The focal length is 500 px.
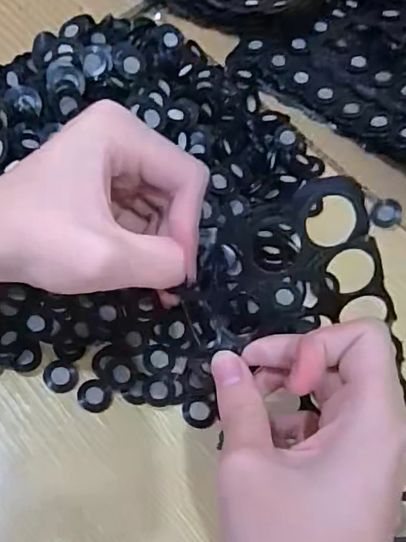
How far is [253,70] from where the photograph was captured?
417 mm

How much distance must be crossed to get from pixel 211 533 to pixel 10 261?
16.4 cm

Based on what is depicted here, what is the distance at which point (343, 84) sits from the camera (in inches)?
16.31

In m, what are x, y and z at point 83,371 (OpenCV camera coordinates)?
(-0.070, 0.059, 0.273)

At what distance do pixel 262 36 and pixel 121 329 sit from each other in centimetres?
26.8

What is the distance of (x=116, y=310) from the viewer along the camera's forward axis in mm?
290

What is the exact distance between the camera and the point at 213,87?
38.1 cm

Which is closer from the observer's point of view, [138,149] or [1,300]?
[138,149]

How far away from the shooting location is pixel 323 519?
0.524ft

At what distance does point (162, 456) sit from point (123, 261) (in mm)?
119

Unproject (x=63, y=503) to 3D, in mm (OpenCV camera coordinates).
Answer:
(-74, 122, 235)

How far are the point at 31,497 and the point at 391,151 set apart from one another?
12.65 inches

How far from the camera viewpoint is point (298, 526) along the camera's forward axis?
159 mm

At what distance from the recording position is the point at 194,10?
0.446 metres

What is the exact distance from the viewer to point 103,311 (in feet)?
0.944

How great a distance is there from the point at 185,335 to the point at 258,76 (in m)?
0.218

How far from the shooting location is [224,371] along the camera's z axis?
0.219 m

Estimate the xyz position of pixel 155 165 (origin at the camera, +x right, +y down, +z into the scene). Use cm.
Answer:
(-2.2, -3.9, 21.7)

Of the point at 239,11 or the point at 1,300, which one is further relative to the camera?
the point at 239,11

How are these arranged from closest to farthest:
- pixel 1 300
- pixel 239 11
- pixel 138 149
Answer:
pixel 138 149 < pixel 1 300 < pixel 239 11

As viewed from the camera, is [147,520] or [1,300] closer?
[147,520]

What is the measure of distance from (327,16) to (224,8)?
0.079 m

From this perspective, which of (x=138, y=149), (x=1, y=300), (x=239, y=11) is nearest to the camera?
(x=138, y=149)
